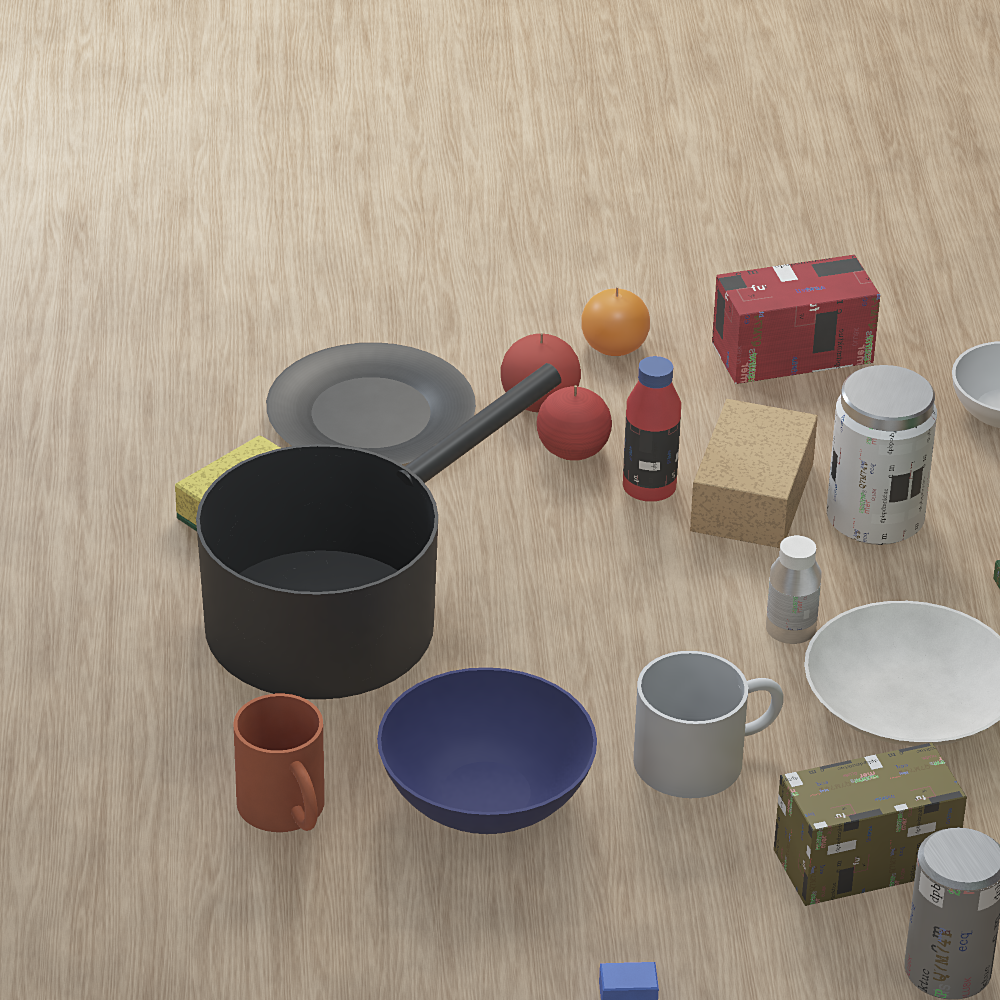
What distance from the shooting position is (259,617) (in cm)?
285.7

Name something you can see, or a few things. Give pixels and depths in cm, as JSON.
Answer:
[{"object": "pot", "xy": [331, 546], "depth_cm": 304.5}, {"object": "mug", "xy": [279, 763], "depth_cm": 273.0}]

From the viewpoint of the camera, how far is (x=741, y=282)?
3251mm

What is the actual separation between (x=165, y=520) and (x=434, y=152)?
0.646 m

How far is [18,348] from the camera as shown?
10.772 ft

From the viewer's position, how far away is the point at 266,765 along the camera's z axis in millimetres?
2733

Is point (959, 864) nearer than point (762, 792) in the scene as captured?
Yes

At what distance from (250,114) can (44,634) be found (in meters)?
0.838

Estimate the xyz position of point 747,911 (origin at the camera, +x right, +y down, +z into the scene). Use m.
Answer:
(0.191, 0.317, 2.715)

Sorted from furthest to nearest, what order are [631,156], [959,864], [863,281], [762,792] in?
[631,156] → [863,281] → [762,792] → [959,864]

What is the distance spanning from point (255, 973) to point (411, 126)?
1.205 metres

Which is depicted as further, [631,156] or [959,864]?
[631,156]

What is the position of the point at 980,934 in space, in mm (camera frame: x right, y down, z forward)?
(355, 321, 2602)

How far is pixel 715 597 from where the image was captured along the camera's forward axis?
3.014 m

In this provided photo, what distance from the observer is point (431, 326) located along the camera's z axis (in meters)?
3.323

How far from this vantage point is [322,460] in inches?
117.76

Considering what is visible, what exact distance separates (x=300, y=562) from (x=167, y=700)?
0.204 metres

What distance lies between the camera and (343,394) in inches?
127.10
